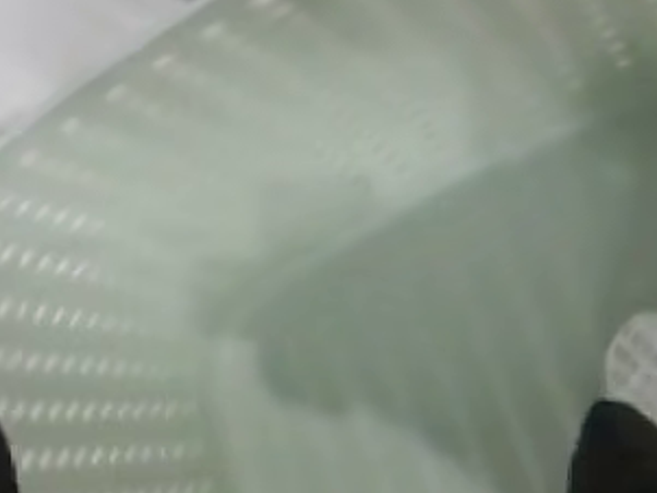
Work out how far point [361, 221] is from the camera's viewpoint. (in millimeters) The camera is 249 mm from point [361, 221].
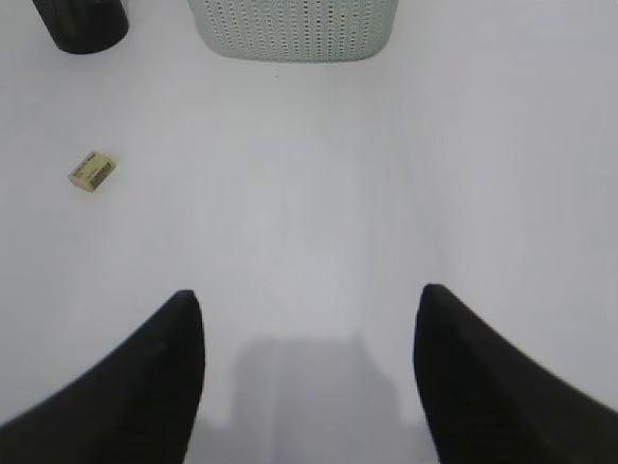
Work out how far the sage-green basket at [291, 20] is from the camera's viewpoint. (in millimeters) The camera is 473 mm from the sage-green basket at [291, 20].
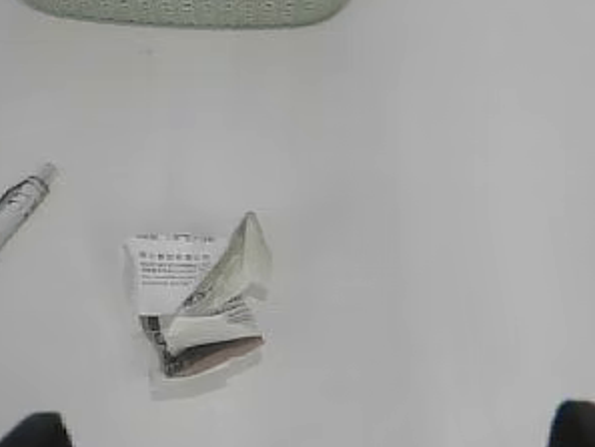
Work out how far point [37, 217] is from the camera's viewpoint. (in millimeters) The camera is 445 mm from point [37, 217].
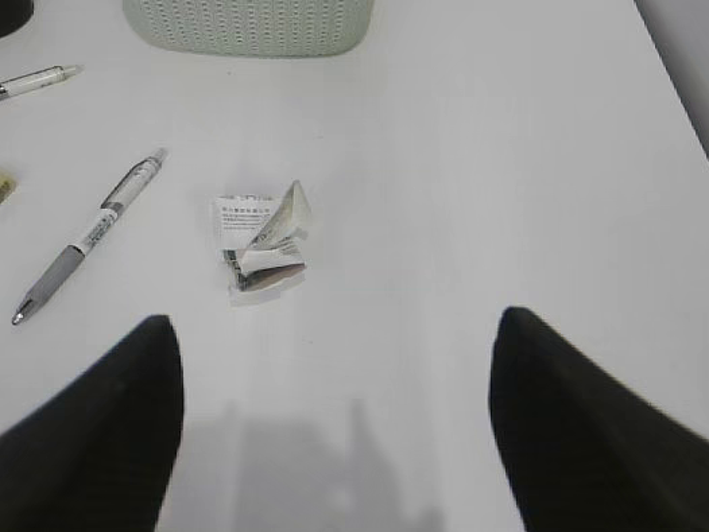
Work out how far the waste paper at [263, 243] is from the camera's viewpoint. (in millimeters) The camera is 392 mm from the waste paper at [263, 243].
